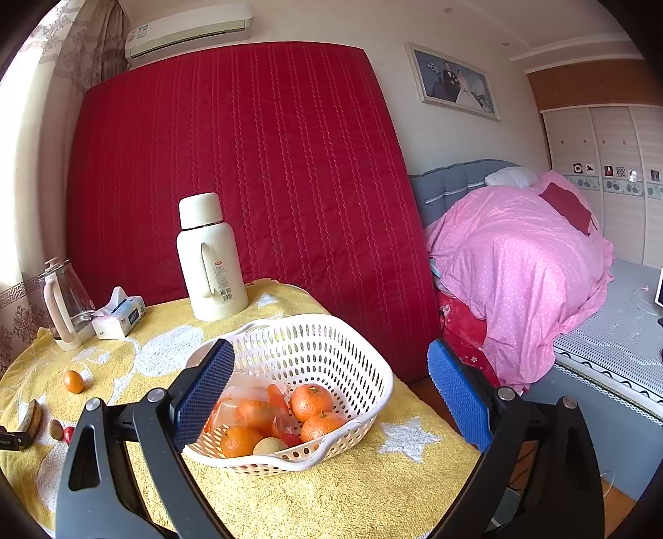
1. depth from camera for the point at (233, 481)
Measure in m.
0.143 meters.
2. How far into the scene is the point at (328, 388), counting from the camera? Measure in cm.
25.3 centimeters.
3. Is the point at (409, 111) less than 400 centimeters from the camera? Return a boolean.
True
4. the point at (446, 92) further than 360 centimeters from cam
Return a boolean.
False
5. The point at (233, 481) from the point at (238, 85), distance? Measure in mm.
1384 millimeters.
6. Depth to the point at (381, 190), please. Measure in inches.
44.2 inches.
